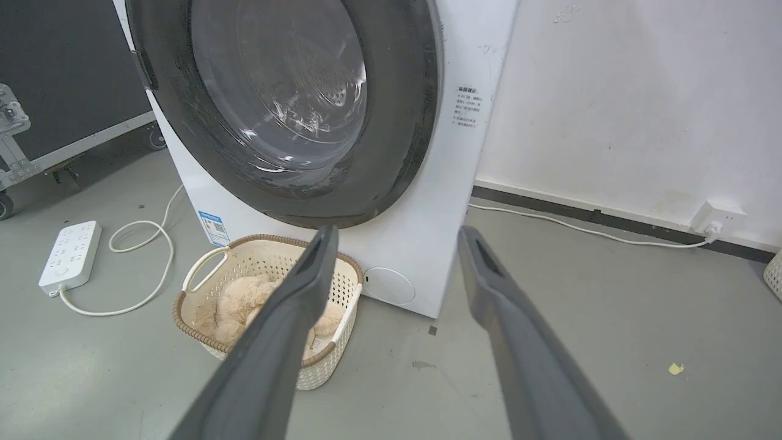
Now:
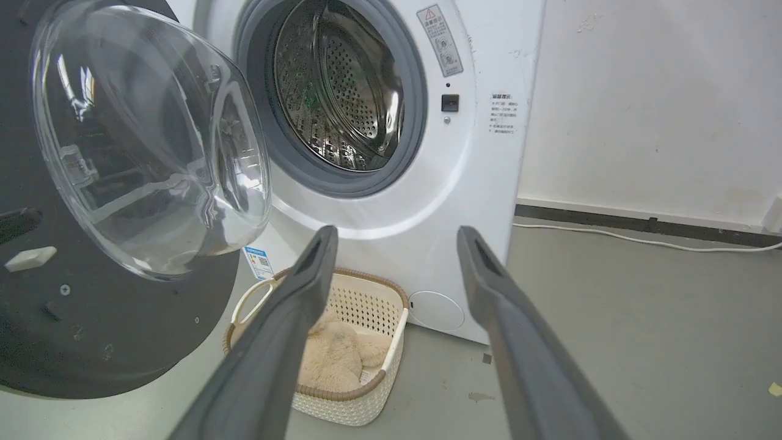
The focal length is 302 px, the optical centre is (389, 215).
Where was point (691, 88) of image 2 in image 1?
[649, 93]
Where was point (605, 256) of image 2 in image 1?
[550, 242]
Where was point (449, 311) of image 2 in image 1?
[402, 287]
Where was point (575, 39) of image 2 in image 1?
[550, 28]
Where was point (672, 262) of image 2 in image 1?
[607, 252]
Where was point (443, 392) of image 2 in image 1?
[390, 360]
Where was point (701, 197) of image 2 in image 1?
[641, 195]
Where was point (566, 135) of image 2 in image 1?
[530, 124]
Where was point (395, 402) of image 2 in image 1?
[344, 368]
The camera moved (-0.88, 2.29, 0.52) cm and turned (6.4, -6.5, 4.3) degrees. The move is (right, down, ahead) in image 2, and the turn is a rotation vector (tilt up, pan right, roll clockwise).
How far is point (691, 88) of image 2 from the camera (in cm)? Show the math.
Match in image 1: (649, 93)
Lens distortion: too large to triangulate
Estimated depth ≈ 66.6 cm
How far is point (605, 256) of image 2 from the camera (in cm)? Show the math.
Match in image 1: (550, 242)
Lens distortion: small
Without the rotation = (550, 242) rotated by (-6.4, 6.5, -4.3) degrees = (603, 265)
Parallax in y = 265 - 256 = 9 px, too small to triangulate
Estimated depth ≈ 80.8 cm
